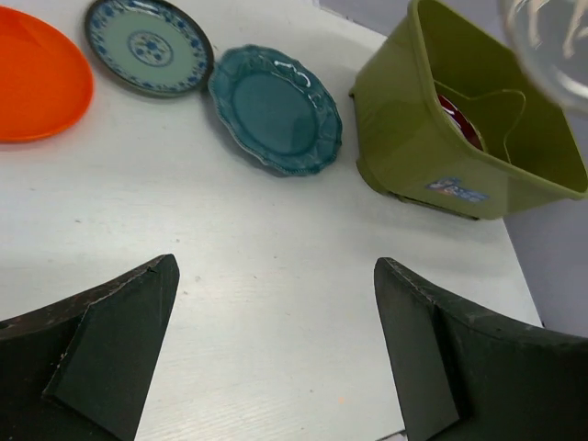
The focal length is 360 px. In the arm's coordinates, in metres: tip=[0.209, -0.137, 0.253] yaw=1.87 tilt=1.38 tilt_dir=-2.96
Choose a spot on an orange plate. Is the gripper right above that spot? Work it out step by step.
Orange plate: at (46, 73)
Spot straight below the gripper: (148, 339)
Gap right in the picture ≈ -0.148 m
Gap up in the picture ≈ 0.248 m
Picture right, in the arm's axes = (cos(yaw), sin(yaw)) = (cos(1.87), sin(1.87)) = (-0.295, 0.956)
Picture up, in the arm's axes = (-sin(yaw), cos(yaw)) = (-0.956, -0.295)
Move = gap right * picture right + gap up * picture up = -0.148 * (-0.295, 0.956) + 0.248 * (-0.956, -0.295) = (-0.193, -0.215) m
Goal = tip + move = (0.209, -0.137) + (-0.193, -0.215) = (0.016, -0.352) m
Distance to move = sqrt((-0.193)^2 + (-0.215)^2) = 0.289 m
Lined up (within 0.02 m)? 0.289 >= 0.02, so no
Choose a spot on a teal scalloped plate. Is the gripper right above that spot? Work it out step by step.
Teal scalloped plate: at (277, 109)
Spot straight below the gripper: (148, 339)
Gap right in the picture ≈ 0.116 m
Gap up in the picture ≈ 0.319 m
Picture right, in the arm's axes = (cos(yaw), sin(yaw)) = (cos(1.87), sin(1.87)) = (-0.295, 0.956)
Picture up, in the arm's axes = (-sin(yaw), cos(yaw)) = (-0.956, -0.295)
Move = gap right * picture right + gap up * picture up = 0.116 * (-0.295, 0.956) + 0.319 * (-0.956, -0.295) = (-0.339, 0.017) m
Goal = tip + move = (0.209, -0.137) + (-0.339, 0.017) = (-0.130, -0.120) m
Distance to move = sqrt((-0.339)^2 + 0.017^2) = 0.339 m
Lined up (within 0.02 m)? 0.339 >= 0.02, so no
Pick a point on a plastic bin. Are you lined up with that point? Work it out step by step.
Plastic bin: at (417, 158)
Spot straight below the gripper: (148, 339)
Gap right in the picture ≈ 0.275 m
Gap up in the picture ≈ 0.236 m
Picture right, in the arm's axes = (cos(yaw), sin(yaw)) = (cos(1.87), sin(1.87)) = (-0.295, 0.956)
Picture up, in the arm's axes = (-sin(yaw), cos(yaw)) = (-0.956, -0.295)
Move = gap right * picture right + gap up * picture up = 0.275 * (-0.295, 0.956) + 0.236 * (-0.956, -0.295) = (-0.307, 0.193) m
Goal = tip + move = (0.209, -0.137) + (-0.307, 0.193) = (-0.098, 0.056) m
Distance to move = sqrt((-0.307)^2 + 0.193^2) = 0.363 m
Lined up (within 0.02 m)? 0.363 >= 0.02, so no
